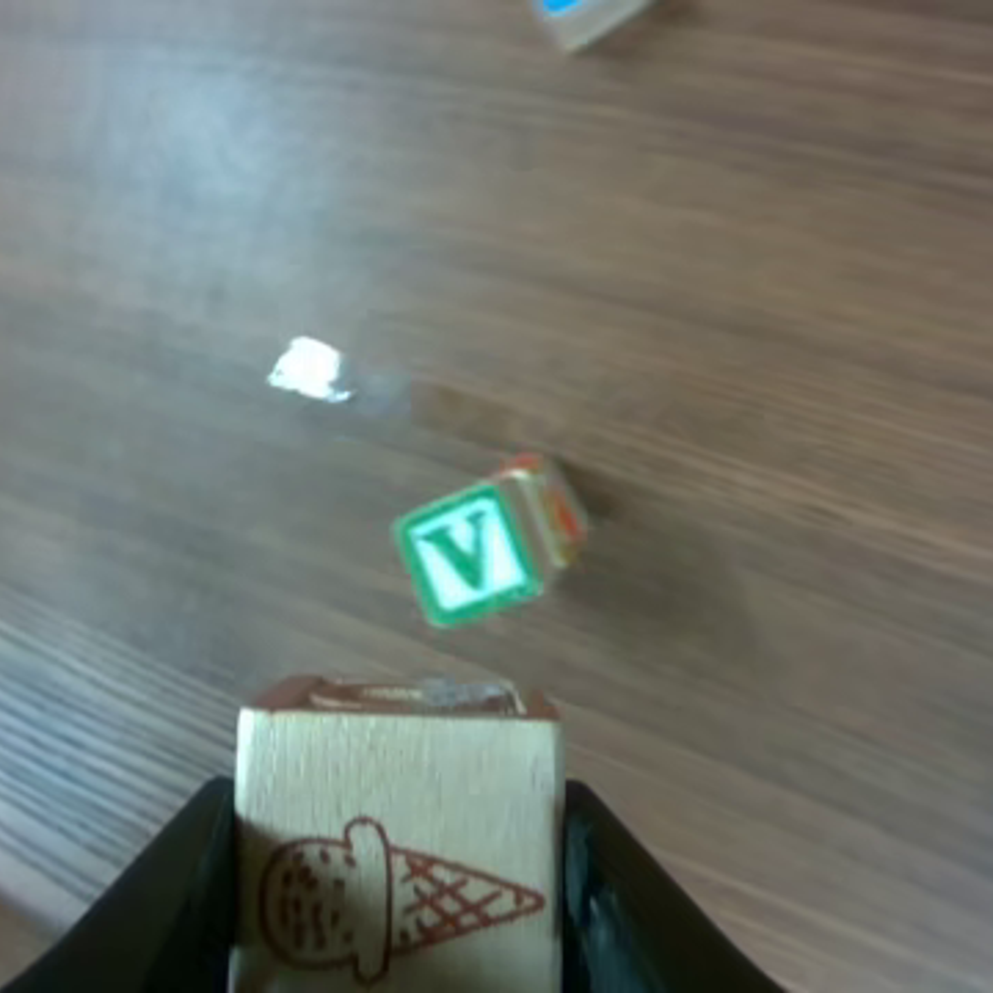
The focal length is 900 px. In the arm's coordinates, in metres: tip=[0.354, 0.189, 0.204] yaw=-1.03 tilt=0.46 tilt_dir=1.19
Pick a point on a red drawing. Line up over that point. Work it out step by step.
Red drawing: at (365, 900)
Where the gripper would land: (400, 823)
Error right in the image: about 0.000 m
Error up in the image: about -0.002 m
Image right, in the arm's axes = (cos(yaw), sin(yaw)) = (cos(-1.03), sin(-1.03)) = (0.515, -0.857)
Image up, in the arm's axes = (-sin(yaw), cos(yaw)) = (0.857, 0.515)
Move = error right * image right + error up * image up = 0.000 * (0.515, -0.857) + (-0.002) * (0.857, 0.515) = (-0.002, -0.001) m
Goal = tip + move = (0.354, 0.189) + (-0.002, -0.001) = (0.352, 0.188) m
Distance to move = sqrt((-0.002)^2 + (-0.001)^2) = 0.002 m
Lined up before moving (within 0.02 m)? 0.002 < 0.02, so yes
